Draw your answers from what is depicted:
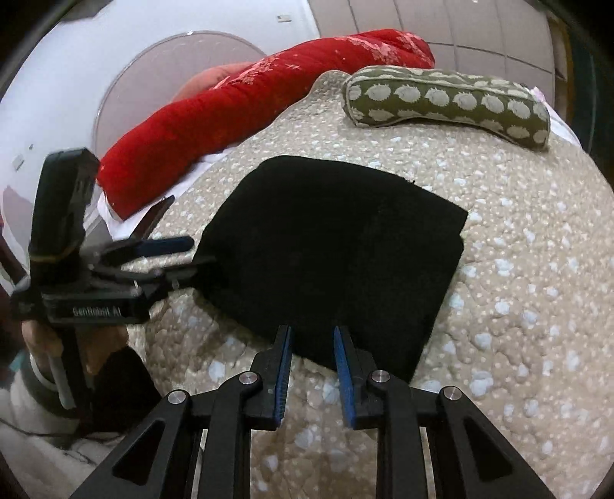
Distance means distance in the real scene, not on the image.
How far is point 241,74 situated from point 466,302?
71.0cm

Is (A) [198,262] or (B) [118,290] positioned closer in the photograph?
(B) [118,290]

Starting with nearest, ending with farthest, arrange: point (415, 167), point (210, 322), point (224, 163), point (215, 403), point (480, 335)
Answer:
point (215, 403), point (480, 335), point (210, 322), point (415, 167), point (224, 163)

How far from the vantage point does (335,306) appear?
13.4 centimetres

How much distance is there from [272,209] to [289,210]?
0.016 metres

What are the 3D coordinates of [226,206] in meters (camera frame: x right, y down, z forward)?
(-0.077, -0.062, 0.207)

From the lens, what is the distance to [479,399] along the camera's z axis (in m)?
0.099

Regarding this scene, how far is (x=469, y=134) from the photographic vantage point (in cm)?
27.7

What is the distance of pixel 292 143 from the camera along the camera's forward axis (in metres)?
0.399

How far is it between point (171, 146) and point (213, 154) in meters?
0.107

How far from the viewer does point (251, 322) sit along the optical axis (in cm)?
16.2

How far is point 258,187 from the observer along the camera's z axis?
199 mm

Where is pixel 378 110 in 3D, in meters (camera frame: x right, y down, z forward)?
(0.121, -0.281, 0.328)

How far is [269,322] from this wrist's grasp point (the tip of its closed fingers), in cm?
3.7

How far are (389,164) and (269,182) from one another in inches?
6.43

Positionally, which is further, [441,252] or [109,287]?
[441,252]

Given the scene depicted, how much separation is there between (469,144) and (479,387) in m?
0.343

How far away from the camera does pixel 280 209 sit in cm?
18.2

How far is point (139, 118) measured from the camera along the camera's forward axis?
0.842 meters

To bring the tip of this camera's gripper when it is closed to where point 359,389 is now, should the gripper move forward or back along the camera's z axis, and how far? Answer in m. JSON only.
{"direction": "back", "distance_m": 0.056}

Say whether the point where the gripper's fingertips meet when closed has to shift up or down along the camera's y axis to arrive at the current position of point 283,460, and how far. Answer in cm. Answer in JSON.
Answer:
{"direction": "down", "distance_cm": 8.0}

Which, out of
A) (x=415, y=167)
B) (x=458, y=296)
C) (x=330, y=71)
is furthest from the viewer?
(x=330, y=71)

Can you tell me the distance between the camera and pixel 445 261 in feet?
0.417

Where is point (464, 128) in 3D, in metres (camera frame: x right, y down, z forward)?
(0.271, -0.252, 0.289)

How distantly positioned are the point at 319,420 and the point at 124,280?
0.140 m

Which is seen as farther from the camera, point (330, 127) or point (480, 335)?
point (330, 127)

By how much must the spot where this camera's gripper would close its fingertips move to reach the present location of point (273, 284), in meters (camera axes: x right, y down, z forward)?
(-0.025, -0.029, 0.029)
